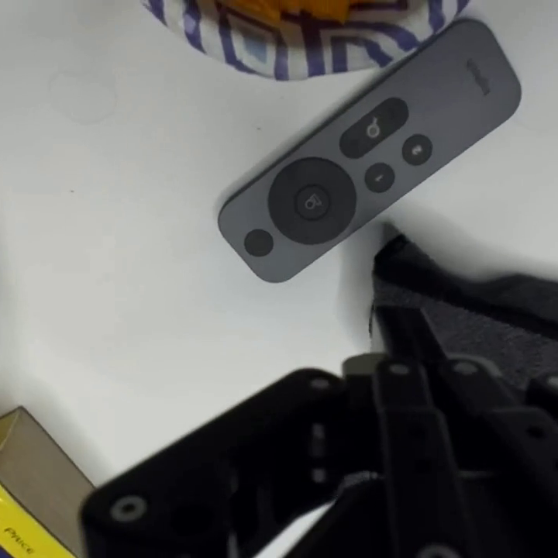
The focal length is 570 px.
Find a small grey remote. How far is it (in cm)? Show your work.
Position in the image: (448, 95)
Opposite edges: (240, 255), (503, 53)
Size in pixels = √((503 − 240)² + (255 − 53)²) = 332 px
True size ≈ 14.1 cm
Depth = focal length × true size / size in pixels = 570 × 14.1 / 332 = 24.2 cm
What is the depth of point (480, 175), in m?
0.258
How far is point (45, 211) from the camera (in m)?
0.255
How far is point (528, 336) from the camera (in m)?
0.248
